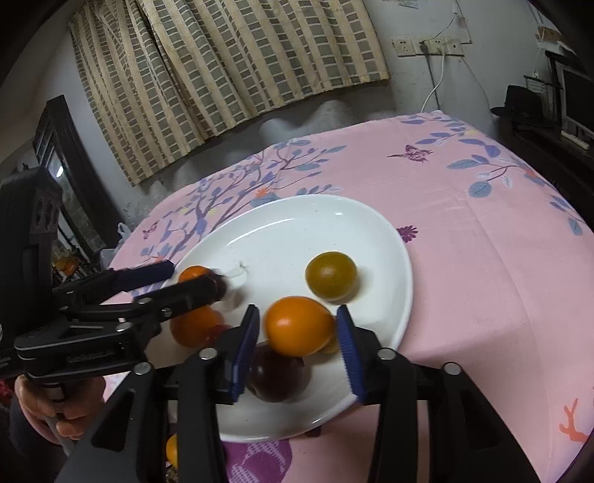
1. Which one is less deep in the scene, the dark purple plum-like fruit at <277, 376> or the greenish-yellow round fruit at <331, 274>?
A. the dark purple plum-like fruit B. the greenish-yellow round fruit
A
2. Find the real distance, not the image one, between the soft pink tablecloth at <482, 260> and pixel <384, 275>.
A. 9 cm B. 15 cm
A
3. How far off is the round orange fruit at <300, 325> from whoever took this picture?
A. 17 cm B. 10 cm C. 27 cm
B
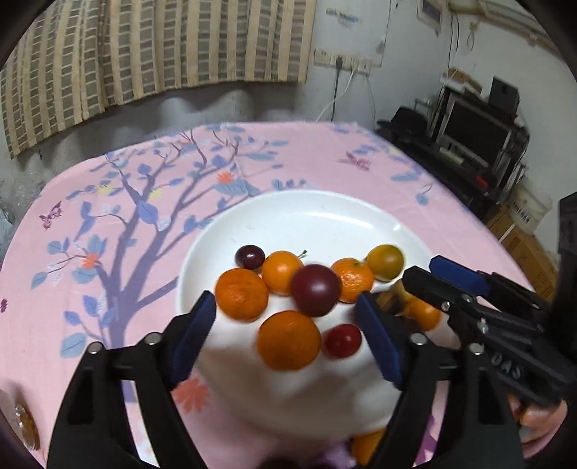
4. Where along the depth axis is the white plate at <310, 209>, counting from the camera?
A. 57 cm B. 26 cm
B
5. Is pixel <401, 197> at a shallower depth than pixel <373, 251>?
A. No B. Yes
A
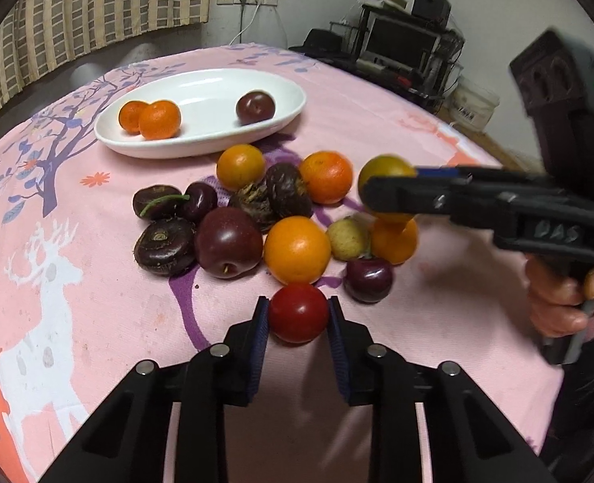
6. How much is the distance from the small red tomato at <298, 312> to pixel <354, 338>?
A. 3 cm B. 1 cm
A
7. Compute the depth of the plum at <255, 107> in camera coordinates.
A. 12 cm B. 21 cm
B
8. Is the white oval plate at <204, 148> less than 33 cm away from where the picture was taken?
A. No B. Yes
B
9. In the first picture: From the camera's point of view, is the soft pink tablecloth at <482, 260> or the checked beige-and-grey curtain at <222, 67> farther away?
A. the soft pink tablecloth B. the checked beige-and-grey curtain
B
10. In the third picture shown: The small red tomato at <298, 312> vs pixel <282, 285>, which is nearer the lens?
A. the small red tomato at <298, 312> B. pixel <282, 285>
A
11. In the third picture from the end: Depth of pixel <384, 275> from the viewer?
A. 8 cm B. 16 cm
B
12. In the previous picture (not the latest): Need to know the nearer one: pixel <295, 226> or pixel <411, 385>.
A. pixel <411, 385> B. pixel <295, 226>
A
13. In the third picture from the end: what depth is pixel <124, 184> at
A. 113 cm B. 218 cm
A
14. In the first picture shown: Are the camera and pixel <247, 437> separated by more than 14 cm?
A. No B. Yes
A
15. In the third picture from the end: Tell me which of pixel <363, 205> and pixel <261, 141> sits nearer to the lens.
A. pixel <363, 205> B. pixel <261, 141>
A
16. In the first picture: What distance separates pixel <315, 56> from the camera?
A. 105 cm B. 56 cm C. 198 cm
B
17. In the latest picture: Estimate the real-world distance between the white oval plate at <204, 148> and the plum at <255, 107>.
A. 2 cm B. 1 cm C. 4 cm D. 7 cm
D
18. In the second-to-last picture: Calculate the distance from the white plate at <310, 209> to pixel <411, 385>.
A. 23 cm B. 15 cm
A
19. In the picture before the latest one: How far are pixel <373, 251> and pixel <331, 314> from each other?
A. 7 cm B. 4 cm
A
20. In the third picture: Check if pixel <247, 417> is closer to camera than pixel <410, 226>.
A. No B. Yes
B
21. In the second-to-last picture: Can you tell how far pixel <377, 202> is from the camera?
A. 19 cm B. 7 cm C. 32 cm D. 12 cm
C
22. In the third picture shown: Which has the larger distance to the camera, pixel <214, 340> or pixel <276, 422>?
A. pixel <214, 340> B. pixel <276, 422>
A
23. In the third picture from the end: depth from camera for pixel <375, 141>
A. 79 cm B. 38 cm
B
